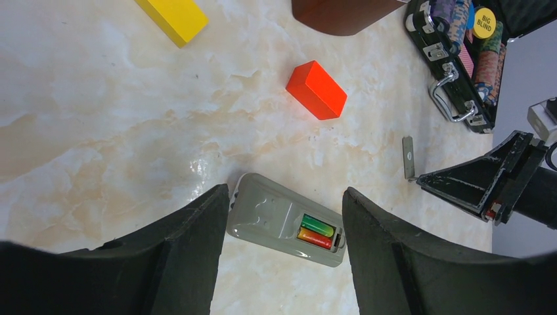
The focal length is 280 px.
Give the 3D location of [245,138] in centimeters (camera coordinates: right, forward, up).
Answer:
(-3.0, 22.4, 1.5)

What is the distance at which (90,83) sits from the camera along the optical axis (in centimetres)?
15.9

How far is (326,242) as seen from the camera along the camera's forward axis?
0.252m

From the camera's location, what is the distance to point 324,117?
267 mm

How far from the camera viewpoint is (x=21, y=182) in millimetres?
141

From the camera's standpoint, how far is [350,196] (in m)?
0.130

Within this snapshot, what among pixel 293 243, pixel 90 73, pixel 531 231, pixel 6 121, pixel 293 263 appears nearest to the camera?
pixel 6 121

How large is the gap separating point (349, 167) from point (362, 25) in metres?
0.145

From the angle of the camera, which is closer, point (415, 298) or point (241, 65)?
point (415, 298)

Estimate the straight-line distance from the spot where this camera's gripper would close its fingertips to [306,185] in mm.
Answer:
119

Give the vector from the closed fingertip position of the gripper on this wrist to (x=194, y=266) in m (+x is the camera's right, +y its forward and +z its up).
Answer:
(-0.030, -0.054, -0.017)

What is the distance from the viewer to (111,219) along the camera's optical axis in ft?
0.544

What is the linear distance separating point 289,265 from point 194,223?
0.586ft

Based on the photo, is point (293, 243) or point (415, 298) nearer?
point (415, 298)

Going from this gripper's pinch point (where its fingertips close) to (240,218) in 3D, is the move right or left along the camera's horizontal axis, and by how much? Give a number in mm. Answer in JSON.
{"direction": "left", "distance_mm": 30}

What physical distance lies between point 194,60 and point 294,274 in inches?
7.79

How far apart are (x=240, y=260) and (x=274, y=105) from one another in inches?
5.10

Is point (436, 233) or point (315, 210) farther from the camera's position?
point (436, 233)

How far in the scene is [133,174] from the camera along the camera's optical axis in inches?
6.82

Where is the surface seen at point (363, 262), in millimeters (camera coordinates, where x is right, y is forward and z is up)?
(31, 107, -40)

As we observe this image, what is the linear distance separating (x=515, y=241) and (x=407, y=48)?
55.4 cm

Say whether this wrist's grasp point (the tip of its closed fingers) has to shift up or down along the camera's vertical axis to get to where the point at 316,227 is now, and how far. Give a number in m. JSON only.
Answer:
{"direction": "down", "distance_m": 0.041}

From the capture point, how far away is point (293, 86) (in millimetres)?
243

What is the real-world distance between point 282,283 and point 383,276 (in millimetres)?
179

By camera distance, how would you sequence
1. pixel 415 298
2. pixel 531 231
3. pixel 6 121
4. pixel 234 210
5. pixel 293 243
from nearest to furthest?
1. pixel 415 298
2. pixel 6 121
3. pixel 234 210
4. pixel 293 243
5. pixel 531 231

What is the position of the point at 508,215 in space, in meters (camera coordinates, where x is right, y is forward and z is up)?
(0.241, 0.301, -0.062)

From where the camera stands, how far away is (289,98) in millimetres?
252
